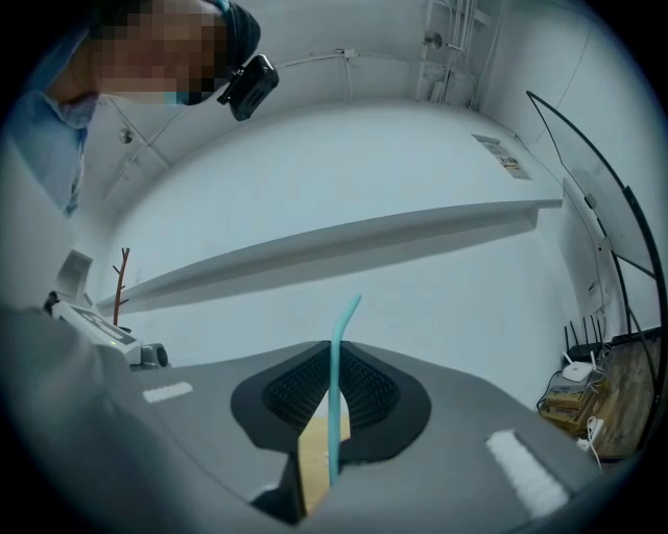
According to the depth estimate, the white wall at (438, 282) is 65.0 cm from the camera.
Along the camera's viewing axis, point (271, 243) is 64.9 cm out.
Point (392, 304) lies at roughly 64.4 cm from the camera.
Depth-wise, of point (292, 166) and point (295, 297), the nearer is point (295, 297).
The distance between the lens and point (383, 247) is 74.8 cm.
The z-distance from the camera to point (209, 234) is 70.3 cm.
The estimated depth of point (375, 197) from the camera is 66.0 cm.
